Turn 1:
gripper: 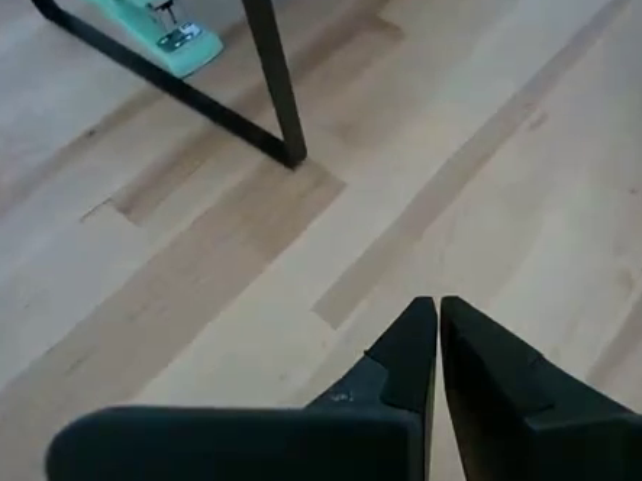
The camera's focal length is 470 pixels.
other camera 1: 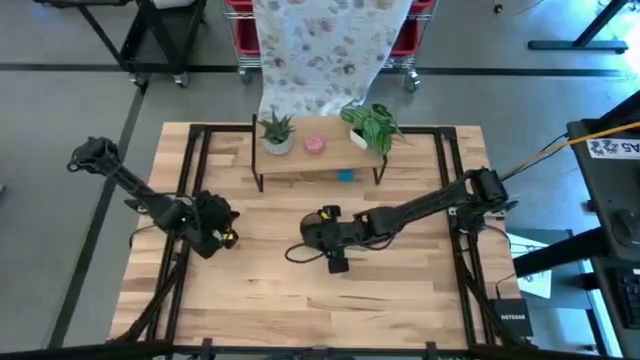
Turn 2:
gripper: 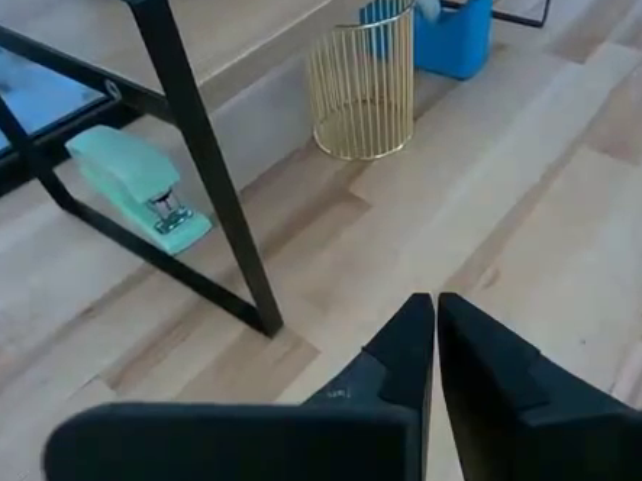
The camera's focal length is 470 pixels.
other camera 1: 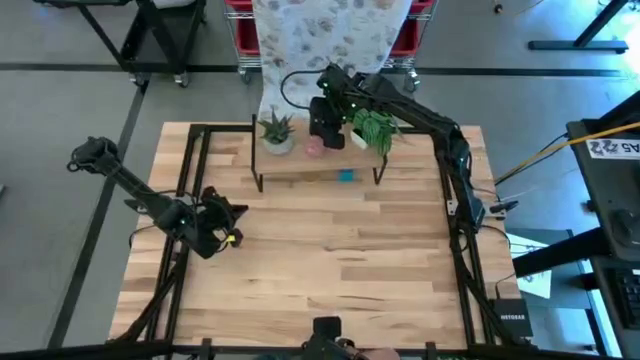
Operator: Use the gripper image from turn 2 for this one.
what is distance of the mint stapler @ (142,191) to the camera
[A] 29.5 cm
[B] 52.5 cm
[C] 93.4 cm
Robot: A
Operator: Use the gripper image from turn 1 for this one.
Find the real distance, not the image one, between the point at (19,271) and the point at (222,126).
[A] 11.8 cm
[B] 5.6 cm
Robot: A
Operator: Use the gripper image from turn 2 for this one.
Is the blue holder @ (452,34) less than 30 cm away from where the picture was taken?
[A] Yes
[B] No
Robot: B
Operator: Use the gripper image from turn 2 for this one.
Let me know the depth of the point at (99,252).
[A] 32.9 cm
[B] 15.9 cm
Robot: A
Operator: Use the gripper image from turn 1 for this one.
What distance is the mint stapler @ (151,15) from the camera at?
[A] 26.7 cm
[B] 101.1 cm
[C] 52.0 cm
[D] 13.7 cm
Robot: A
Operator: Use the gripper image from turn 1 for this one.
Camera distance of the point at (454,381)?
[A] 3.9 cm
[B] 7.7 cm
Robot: B
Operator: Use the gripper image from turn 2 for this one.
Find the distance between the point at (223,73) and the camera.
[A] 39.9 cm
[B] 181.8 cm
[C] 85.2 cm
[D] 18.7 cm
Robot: D
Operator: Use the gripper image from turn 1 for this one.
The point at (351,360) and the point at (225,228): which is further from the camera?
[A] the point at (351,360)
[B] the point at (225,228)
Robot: B
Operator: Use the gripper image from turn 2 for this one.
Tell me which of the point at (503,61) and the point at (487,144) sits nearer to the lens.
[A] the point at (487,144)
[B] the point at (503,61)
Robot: A
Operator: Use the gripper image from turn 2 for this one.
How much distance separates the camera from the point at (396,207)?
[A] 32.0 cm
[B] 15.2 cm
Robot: A
